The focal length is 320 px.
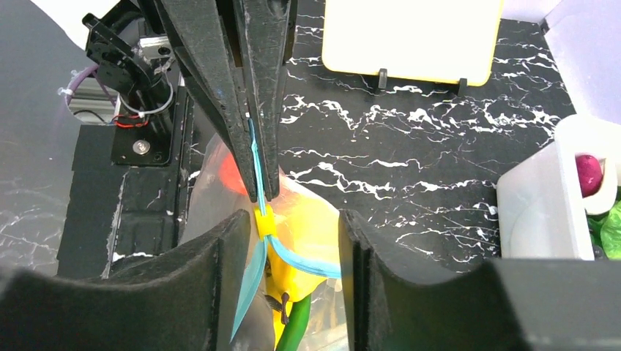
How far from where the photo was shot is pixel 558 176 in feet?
1.21

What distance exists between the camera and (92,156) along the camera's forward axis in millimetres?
391

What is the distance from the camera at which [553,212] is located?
0.36m

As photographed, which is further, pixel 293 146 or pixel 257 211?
pixel 293 146

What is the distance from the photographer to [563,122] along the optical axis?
380 mm

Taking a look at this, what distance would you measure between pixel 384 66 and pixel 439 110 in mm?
125

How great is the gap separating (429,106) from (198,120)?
0.37 meters

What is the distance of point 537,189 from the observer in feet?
1.32

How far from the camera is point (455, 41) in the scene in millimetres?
512

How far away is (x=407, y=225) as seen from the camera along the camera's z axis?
445mm

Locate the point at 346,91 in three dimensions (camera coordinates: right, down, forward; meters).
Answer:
(0.056, -0.141, 0.509)

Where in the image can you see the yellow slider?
(263, 221)

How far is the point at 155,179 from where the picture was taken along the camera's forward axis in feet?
1.30

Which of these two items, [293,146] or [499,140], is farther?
[499,140]

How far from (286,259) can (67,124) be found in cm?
40.6

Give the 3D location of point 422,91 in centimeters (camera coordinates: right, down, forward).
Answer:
(19.1, -14.9, 54.3)
